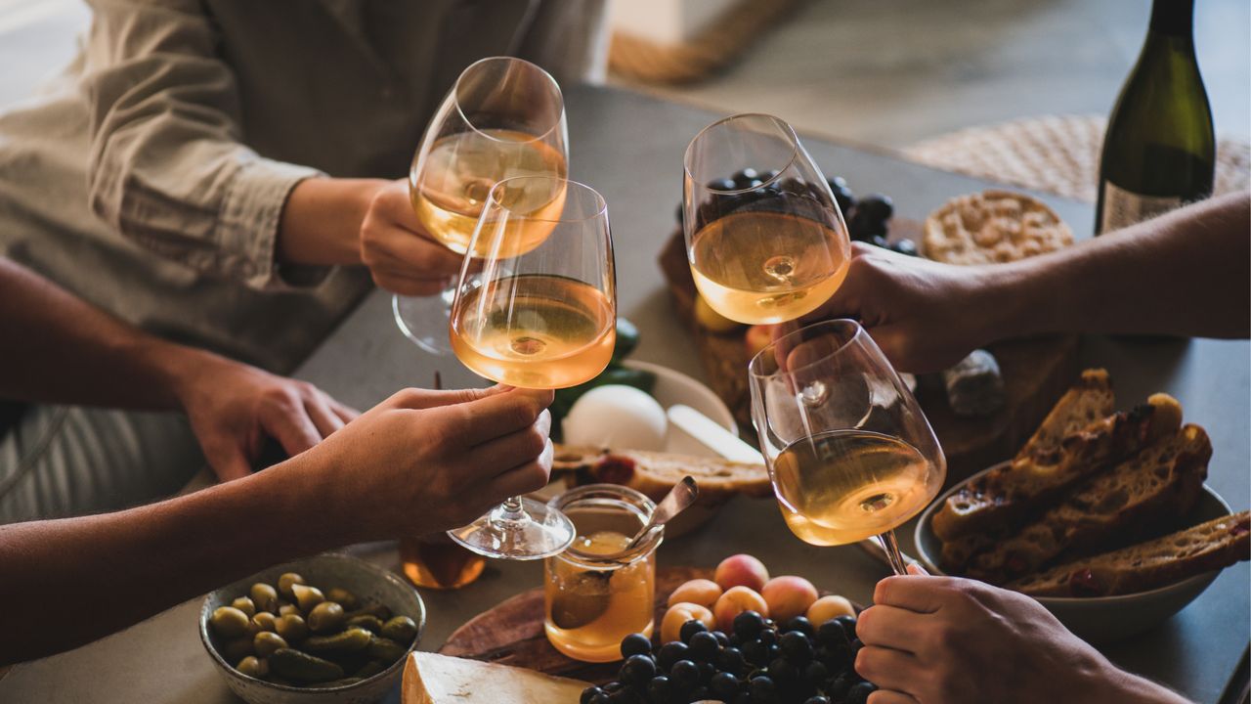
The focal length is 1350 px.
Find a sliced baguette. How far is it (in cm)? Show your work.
Position in the image: (1053, 471)
Endpoints: (934, 531), (1180, 406)
Size in pixels = √((1180 - 934)² + (531 - 406)²) = 276 px
Real size ≈ 17.5 cm
Distance = focal length · real size / size in pixels = 1350 · 17.5 / 276 = 85.6 cm
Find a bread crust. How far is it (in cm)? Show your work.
Position in the image: (665, 472)
Endpoints: (552, 460), (772, 485)
Size in pixels = √((772 - 552)² + (485 - 460)²) = 221 px
Real size ≈ 15.0 cm
Distance = focal length · real size / size in pixels = 1350 · 15.0 / 221 = 91.6 cm
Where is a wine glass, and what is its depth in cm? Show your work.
Position in the image: (536, 324)
Endpoints: (513, 556), (547, 177)
Size in pixels = √((547 - 513)² + (556 - 177)²) = 381 px
Real size ≈ 19.6 cm
Distance = focal length · real size / size in pixels = 1350 · 19.6 / 381 = 69.4 cm
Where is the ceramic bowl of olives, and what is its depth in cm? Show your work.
Position in the image: (313, 632)
Endpoints: (200, 639), (423, 622)
Size in pixels = √((423 - 200)² + (639 - 622)²) = 224 px
Real size ≈ 13.2 cm
Distance = focal length · real size / size in pixels = 1350 · 13.2 / 224 = 79.6 cm
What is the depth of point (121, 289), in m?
1.215
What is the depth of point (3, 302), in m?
1.093
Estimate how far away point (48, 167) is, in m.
1.208
